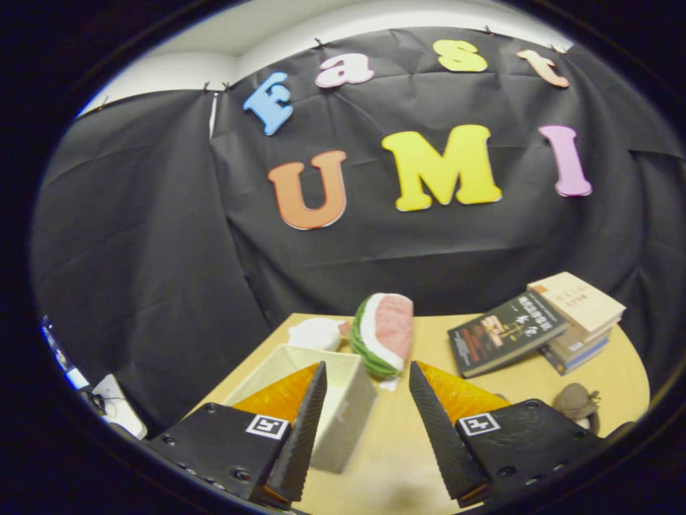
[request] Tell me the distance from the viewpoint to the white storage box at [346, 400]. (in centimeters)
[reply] Roughly 29.3cm
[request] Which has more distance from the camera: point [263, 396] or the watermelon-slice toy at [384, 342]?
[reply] The watermelon-slice toy at [384, 342]
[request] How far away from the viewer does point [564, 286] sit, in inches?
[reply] Roughly 15.1in
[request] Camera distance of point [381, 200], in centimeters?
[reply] Roughly 76.4cm
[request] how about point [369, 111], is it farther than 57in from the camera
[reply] No
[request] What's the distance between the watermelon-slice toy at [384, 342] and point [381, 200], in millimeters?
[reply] Roughly 528mm
